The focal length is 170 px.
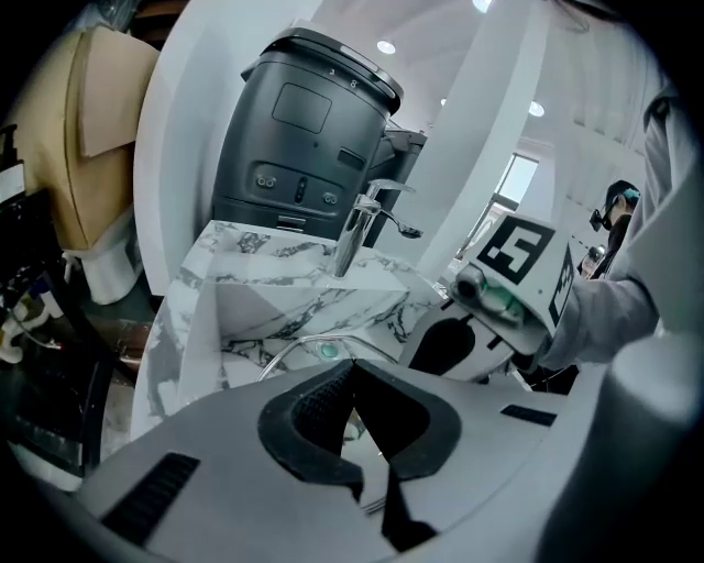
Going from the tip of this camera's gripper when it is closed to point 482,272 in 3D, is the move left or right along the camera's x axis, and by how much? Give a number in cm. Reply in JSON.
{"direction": "right", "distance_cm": 10.4}

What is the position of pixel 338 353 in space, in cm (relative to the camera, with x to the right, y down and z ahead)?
(-2.4, 15.0, 32.3)

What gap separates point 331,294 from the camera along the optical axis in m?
0.28

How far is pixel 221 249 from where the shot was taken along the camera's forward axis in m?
0.21

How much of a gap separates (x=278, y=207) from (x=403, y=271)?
0.46 meters

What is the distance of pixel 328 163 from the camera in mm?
503

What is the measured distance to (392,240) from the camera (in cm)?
64.2

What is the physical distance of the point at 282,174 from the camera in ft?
1.51

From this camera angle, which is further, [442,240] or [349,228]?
[442,240]

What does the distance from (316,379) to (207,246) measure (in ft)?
0.65

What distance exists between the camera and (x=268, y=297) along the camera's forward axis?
231 mm

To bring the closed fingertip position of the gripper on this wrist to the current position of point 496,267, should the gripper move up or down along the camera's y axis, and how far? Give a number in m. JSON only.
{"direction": "up", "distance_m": 0.064}

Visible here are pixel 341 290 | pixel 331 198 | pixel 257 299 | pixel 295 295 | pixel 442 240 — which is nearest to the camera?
pixel 257 299

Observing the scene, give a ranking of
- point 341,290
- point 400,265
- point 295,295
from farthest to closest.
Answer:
1. point 400,265
2. point 341,290
3. point 295,295

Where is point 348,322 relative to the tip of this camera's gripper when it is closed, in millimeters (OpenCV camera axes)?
(-12, 41, 253)

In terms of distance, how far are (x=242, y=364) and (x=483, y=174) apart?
78.9cm

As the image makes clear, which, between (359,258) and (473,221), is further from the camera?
(473,221)

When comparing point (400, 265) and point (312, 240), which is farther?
point (400, 265)

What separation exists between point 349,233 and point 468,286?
7.57 inches

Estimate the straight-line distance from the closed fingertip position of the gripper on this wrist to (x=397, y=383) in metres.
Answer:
0.04

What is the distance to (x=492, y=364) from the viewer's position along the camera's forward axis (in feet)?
0.31

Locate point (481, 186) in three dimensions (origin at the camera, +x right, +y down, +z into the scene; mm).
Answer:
(435, -313, 424)

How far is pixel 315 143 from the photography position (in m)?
0.44

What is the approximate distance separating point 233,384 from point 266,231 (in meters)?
0.25

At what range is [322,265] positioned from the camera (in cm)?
31.9

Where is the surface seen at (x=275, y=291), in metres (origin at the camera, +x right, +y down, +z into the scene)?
(-0.108, 0.017, 0.229)
